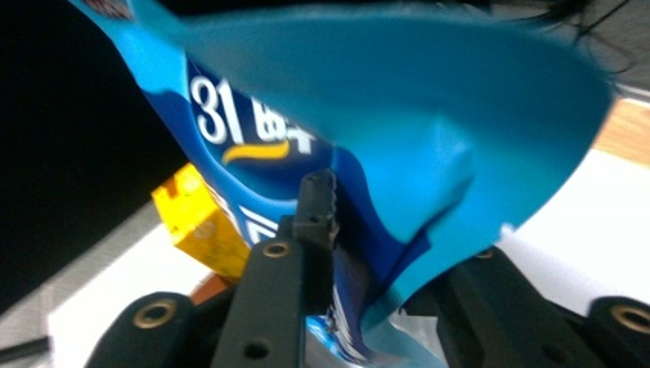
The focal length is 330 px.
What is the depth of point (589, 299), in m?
0.215
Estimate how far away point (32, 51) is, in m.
0.788
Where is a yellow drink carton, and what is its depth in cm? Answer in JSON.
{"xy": [198, 220], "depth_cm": 22.8}
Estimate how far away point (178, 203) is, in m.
0.245
